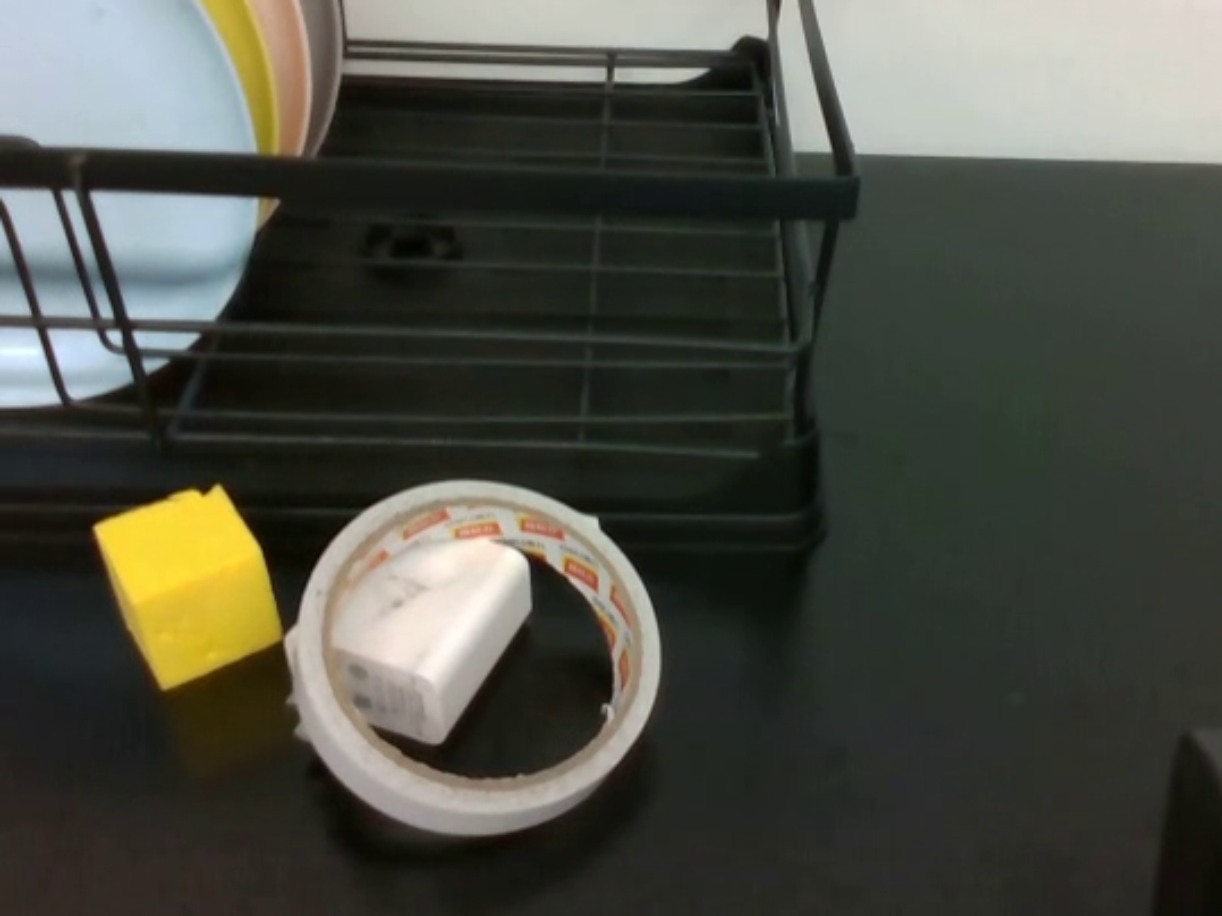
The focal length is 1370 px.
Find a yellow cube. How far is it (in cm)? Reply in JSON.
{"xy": [191, 581], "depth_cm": 37.2}
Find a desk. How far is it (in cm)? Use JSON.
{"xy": [1091, 522], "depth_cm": 47.0}
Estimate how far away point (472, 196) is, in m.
0.359
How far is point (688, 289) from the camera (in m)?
0.549
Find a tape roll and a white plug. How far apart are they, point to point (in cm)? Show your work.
Tape roll: at (488, 799), depth: about 33.5 cm
White plug: at (420, 638), depth: about 36.6 cm
Gap in the image plane: about 4.2 cm
Depth gap = 36.6 - 33.5 = 3.1 cm
Total distance = sqrt(gap in the image plane^2 + depth gap^2) = sqrt(4.2^2 + 3.1^2) = 5.2 cm
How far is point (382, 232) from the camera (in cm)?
55.7
